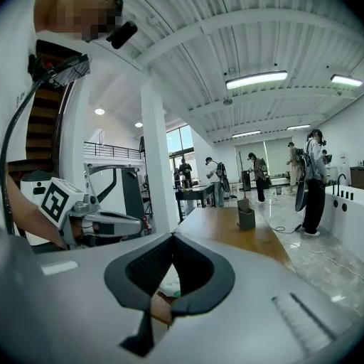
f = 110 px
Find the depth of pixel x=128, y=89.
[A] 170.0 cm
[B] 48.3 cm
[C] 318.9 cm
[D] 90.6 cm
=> C
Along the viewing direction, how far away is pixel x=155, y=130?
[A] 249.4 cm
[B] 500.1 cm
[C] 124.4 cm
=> C
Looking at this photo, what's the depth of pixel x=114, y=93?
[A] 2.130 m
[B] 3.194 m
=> B
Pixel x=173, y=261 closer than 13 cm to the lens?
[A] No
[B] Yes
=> B
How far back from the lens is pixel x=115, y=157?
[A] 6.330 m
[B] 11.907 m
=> A
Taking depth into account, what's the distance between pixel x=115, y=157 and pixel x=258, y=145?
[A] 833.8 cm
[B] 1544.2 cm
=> A
